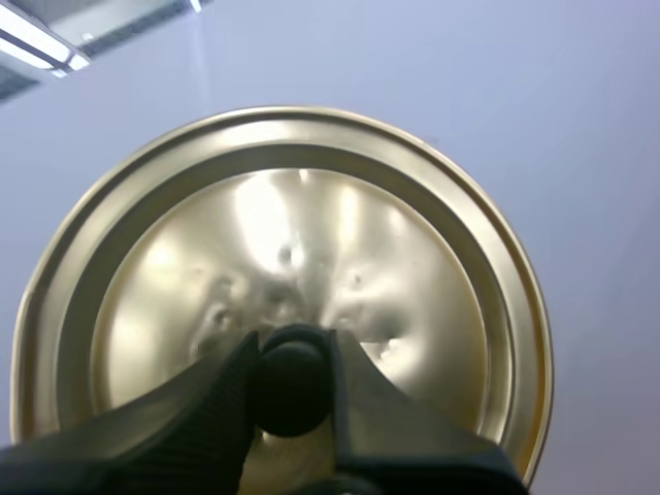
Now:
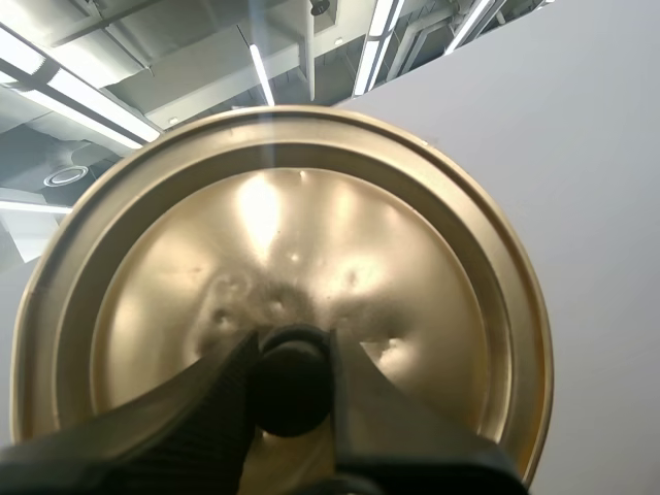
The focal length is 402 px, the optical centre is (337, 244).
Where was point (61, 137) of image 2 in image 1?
out of view
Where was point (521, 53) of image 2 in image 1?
out of view
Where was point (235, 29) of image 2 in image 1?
out of view
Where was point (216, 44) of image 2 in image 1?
out of view
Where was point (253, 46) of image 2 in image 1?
out of view
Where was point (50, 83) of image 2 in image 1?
out of view
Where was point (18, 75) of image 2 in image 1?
out of view
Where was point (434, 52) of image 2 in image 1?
out of view
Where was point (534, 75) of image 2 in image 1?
out of view
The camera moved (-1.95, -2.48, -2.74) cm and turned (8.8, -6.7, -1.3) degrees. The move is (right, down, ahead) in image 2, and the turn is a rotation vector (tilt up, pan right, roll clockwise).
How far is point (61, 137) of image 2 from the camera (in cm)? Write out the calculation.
Same point in image 1: out of view, so can't triangulate
Estimated depth ≈ 241.6 cm
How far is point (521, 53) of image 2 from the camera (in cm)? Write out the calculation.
Same point in image 1: out of view, so can't triangulate
Estimated depth ≈ 45.4 cm
